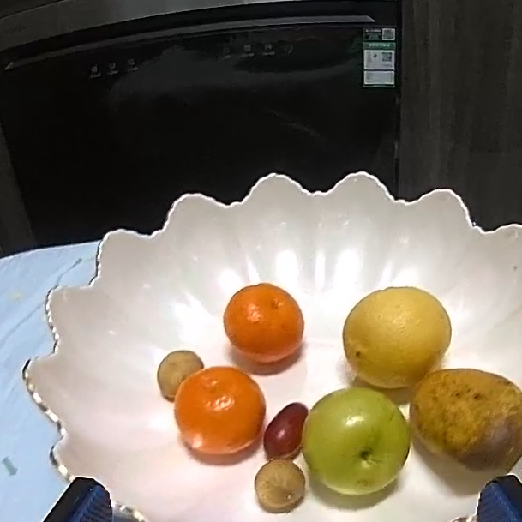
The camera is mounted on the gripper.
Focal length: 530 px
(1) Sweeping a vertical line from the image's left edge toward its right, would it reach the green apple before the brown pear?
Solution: Yes
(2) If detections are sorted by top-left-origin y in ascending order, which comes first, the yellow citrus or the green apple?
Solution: The yellow citrus
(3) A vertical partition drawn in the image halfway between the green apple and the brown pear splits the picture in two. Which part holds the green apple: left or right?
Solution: Left
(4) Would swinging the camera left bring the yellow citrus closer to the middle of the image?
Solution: No
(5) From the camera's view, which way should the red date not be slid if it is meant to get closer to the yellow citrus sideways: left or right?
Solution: Left
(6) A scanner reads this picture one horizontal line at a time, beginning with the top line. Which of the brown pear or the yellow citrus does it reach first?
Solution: The yellow citrus
